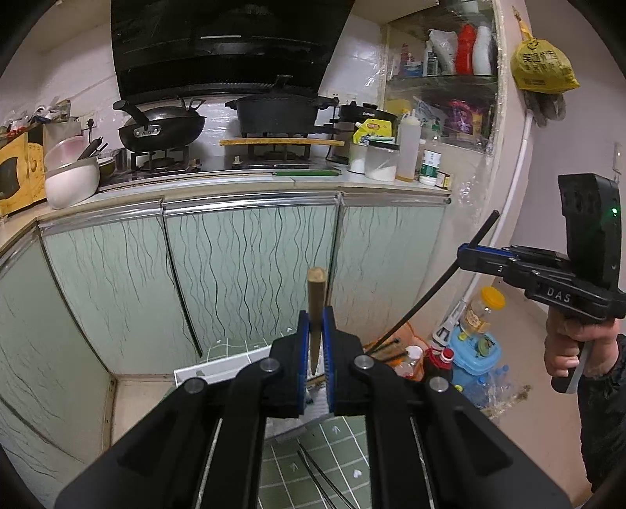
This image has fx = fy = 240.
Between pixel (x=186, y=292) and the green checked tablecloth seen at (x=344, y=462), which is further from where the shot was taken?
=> pixel (x=186, y=292)
